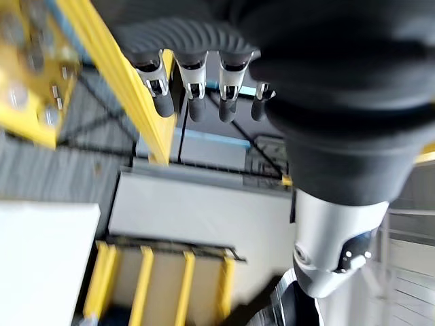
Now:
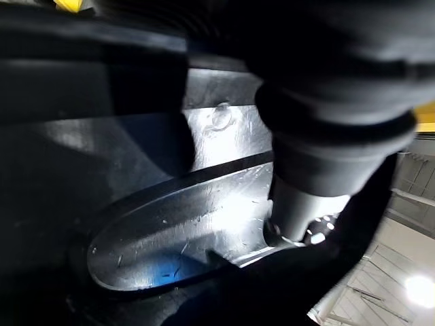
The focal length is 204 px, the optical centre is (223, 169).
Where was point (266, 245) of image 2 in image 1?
out of view
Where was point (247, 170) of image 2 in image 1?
out of view
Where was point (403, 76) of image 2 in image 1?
on the gripper
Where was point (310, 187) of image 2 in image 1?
on the gripper
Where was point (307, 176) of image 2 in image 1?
on the gripper
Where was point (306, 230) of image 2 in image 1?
on the gripper
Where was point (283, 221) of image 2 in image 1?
on the gripper
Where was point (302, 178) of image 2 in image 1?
on the gripper
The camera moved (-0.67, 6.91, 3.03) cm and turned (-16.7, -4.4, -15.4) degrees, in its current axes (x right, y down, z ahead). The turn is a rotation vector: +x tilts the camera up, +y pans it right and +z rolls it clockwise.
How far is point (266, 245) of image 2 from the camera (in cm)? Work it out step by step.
Match in image 1: out of view, so can't triangulate
Estimated depth ~ 14.0 cm
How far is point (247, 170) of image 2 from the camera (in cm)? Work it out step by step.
Match in image 1: out of view, so can't triangulate
Estimated depth ~ 10.5 cm
